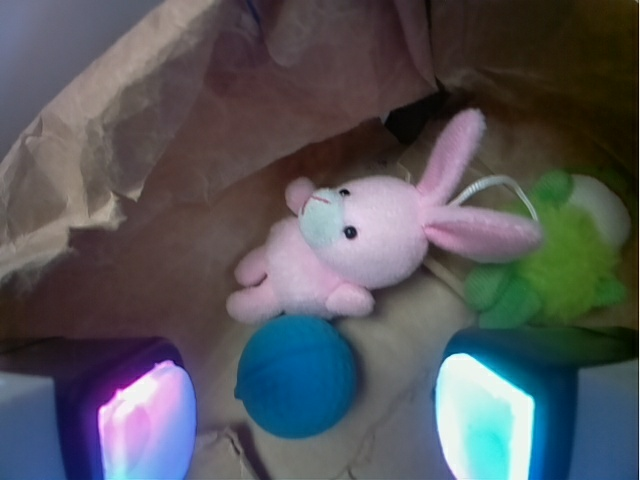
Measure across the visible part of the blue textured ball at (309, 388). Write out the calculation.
Real size ≈ 3.9 cm
Edges: (254, 333), (339, 419)
Apparent size = √((339 - 254)² + (419 - 333)²) = 121 px
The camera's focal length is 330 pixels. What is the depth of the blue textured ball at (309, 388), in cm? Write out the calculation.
Depth = focal length · real size / apparent size = 330 · 3.9 / 121 = 10.6 cm
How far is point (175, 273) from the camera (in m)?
0.130
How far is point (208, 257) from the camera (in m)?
0.135
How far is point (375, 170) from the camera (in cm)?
14.6
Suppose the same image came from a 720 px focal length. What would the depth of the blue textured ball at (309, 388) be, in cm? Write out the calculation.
Depth = focal length · real size / apparent size = 720 · 3.9 / 121 = 23.2 cm
